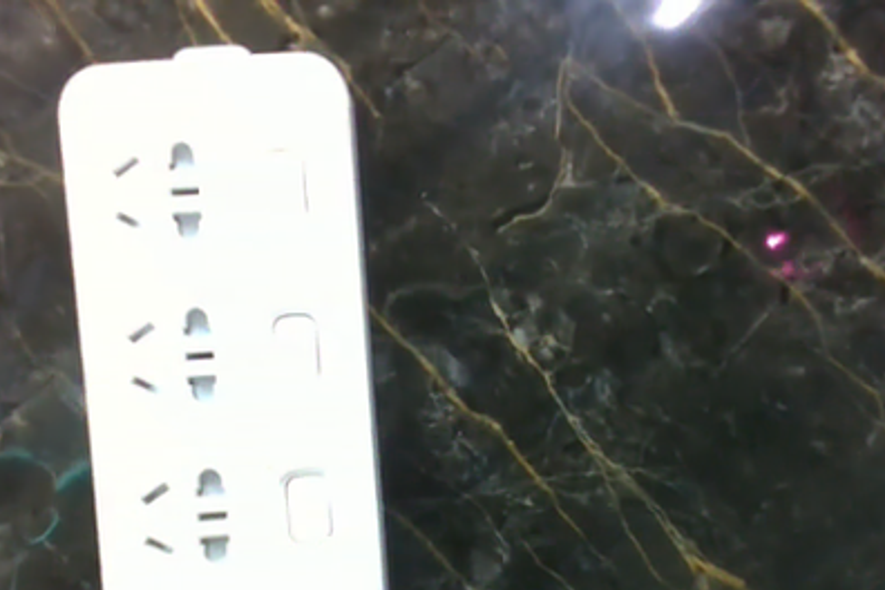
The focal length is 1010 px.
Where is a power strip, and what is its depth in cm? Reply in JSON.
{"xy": [206, 135], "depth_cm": 24.9}
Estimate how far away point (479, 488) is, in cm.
28.2
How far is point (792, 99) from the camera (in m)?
0.28
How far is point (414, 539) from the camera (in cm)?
28.3
